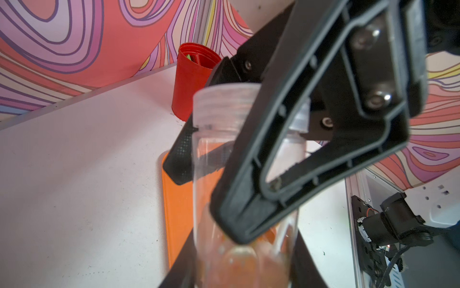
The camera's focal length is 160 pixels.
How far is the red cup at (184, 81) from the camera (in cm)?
39.4
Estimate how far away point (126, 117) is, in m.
0.38
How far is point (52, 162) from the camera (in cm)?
27.0
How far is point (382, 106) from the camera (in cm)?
6.1
